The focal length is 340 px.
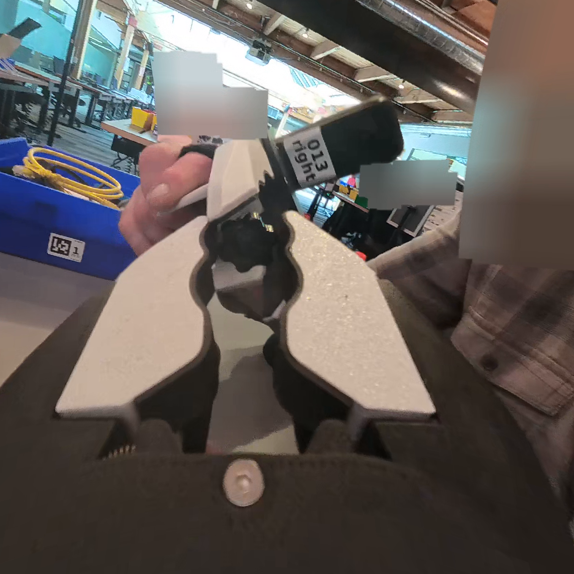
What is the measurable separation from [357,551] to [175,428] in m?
0.042

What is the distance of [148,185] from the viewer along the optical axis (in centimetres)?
18.0

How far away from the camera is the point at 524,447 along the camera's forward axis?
0.066 meters

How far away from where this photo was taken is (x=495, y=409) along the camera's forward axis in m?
0.071

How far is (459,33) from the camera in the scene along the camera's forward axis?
3733mm

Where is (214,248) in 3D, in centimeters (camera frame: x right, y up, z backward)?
(-2.8, 1.5, -12.3)

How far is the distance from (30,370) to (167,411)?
2.9 cm

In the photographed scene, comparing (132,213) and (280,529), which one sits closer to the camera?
(280,529)

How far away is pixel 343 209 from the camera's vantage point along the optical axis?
4.468m

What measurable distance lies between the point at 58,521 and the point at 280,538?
0.096 ft

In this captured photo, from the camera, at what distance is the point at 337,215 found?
15.033 ft

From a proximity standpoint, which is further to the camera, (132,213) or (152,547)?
(132,213)

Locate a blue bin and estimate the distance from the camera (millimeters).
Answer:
[25, 209], 351 millimeters

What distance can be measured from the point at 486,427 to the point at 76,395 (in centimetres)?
7.4

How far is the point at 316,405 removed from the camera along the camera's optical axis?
0.237 ft

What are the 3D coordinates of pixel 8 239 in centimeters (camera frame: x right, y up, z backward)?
(-33.8, 5.9, -36.8)

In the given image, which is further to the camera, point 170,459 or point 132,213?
point 132,213

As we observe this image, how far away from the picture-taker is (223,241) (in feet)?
0.403
